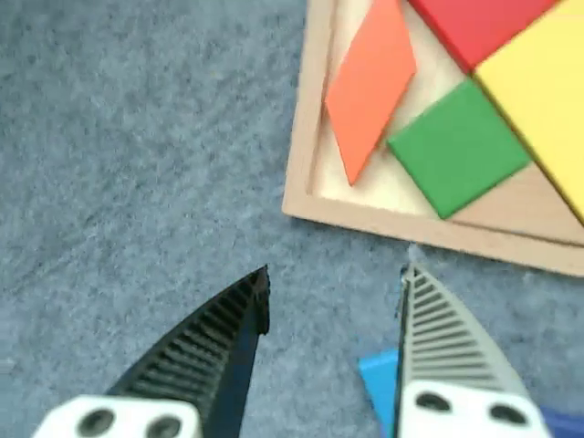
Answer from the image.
Report the depth value at the spot at (109,36).
The photo places the spot at (109,36) at a depth of 18.8 cm.
Nearer to camera: the spot at (537,174), or the spot at (166,87)?
When the spot at (537,174) and the spot at (166,87) are compared by distance to the camera, the closer is the spot at (537,174).
Tell me which of the light blue triangle at (376,378) and the spot at (416,368) sits nearer to the lens.
Comparing the light blue triangle at (376,378) with the spot at (416,368), the nearer to the camera is the spot at (416,368).
Checking: how far is the spot at (416,368) from the light blue triangle at (376,378)?
The vector from the spot at (416,368) to the light blue triangle at (376,378) has a length of 8.5 cm.
